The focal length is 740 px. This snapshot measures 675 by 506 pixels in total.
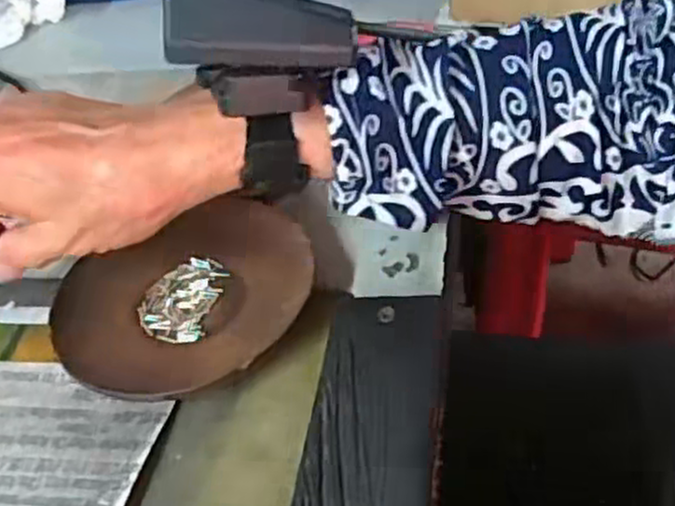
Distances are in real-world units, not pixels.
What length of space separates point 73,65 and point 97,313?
0.825 ft

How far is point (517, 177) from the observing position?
31.5cm

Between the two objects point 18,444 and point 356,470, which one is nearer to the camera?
point 356,470

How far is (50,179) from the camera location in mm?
294

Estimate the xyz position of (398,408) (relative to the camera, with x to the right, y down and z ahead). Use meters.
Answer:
(0.025, 0.062, 0.291)

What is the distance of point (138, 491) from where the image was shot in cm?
29.0

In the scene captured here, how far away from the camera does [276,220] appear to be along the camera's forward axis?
0.364 m

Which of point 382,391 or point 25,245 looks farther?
point 25,245

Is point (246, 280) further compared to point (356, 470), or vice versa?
point (246, 280)

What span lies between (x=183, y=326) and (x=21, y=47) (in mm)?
333

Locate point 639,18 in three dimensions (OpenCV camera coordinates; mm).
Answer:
(124, -97, 290)

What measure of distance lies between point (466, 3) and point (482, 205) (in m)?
0.199

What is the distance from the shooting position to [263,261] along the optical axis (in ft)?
1.164

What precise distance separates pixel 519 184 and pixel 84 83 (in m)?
0.332

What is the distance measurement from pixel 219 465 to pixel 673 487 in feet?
0.867

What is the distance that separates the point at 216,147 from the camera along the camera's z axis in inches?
11.71

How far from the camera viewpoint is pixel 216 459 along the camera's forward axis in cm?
29.6

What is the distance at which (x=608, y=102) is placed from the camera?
290 millimetres

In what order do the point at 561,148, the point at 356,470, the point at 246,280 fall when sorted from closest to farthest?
the point at 356,470 < the point at 561,148 < the point at 246,280

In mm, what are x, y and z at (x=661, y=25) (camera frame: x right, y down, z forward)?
(133, -94, 289)

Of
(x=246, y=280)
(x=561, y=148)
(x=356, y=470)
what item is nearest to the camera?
(x=356, y=470)

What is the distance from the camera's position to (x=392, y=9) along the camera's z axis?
0.569 meters

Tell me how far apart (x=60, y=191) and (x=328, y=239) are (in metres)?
0.125
